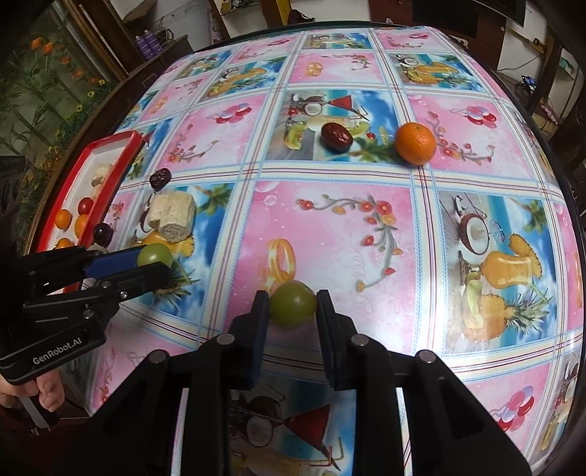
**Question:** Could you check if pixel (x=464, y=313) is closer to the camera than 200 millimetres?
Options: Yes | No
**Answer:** Yes

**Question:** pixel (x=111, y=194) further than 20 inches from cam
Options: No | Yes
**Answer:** No

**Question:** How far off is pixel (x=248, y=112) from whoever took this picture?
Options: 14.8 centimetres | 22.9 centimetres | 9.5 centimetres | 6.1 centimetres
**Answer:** 22.9 centimetres

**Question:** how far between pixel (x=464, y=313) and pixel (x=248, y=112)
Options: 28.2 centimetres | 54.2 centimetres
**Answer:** 28.2 centimetres

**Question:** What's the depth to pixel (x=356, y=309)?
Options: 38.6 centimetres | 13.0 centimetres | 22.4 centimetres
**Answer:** 13.0 centimetres

